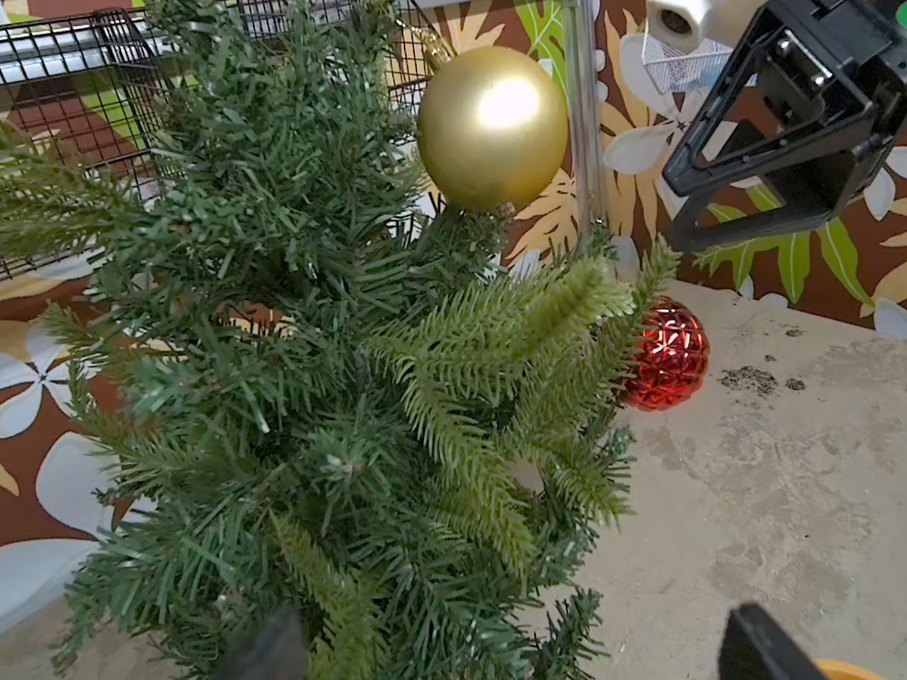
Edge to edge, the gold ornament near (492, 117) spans 5.3 cm.
